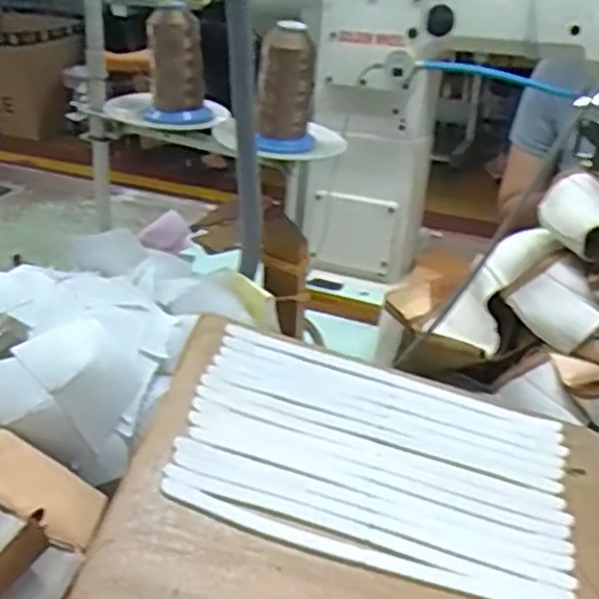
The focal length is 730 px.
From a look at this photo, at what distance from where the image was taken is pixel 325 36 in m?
0.921

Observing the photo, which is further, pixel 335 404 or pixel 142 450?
pixel 335 404

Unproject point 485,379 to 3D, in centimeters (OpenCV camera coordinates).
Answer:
(20.1, 8.6, 79.0)

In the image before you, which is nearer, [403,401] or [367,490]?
[367,490]

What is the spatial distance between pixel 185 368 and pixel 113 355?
6.2cm

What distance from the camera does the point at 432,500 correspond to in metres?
0.579

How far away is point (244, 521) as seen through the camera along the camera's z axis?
1.723ft

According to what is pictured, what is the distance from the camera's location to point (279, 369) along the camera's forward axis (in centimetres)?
63.8

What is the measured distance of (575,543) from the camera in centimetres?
56.6

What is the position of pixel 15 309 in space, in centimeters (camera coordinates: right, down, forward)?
(-25.3, 0.9, 63.8)

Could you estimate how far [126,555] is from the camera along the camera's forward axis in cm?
49.2

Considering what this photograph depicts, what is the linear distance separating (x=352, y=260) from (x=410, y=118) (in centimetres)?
19.7

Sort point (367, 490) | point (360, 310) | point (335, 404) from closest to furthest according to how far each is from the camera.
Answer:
point (367, 490)
point (335, 404)
point (360, 310)

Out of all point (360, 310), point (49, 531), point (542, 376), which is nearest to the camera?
point (49, 531)

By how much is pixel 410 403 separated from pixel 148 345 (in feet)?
0.775

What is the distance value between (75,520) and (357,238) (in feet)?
1.806

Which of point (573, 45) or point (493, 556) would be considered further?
point (573, 45)

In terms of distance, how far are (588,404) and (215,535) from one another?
1.328ft

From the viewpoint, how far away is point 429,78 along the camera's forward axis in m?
0.911

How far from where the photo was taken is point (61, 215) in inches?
51.01

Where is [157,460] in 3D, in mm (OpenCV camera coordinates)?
(-106, 121, 542)

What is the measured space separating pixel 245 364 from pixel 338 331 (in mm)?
301

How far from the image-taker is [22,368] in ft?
1.886
